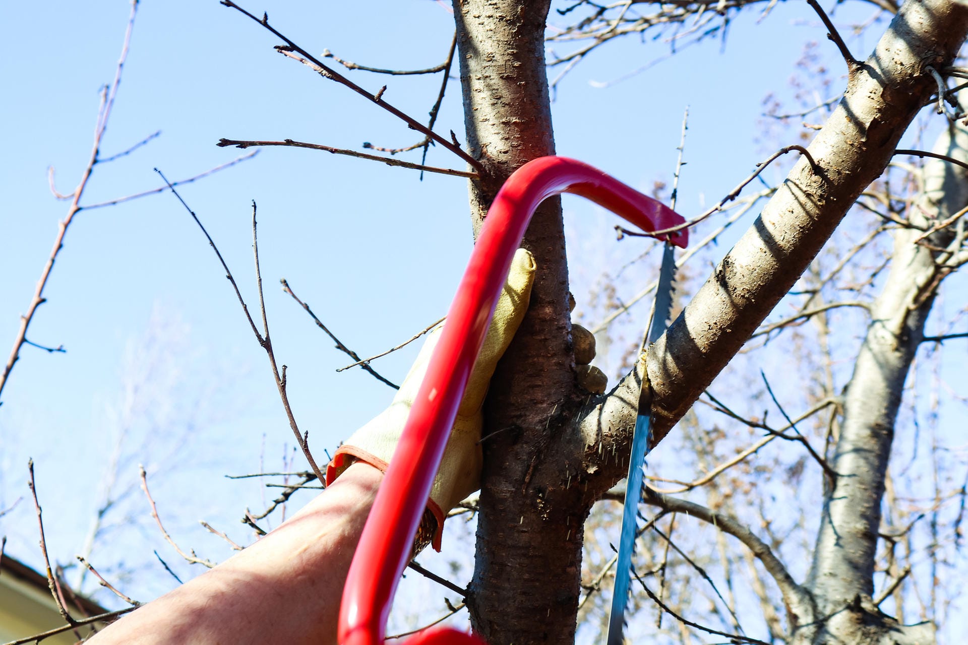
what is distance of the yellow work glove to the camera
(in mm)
680 millimeters

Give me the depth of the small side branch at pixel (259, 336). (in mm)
766 millimeters

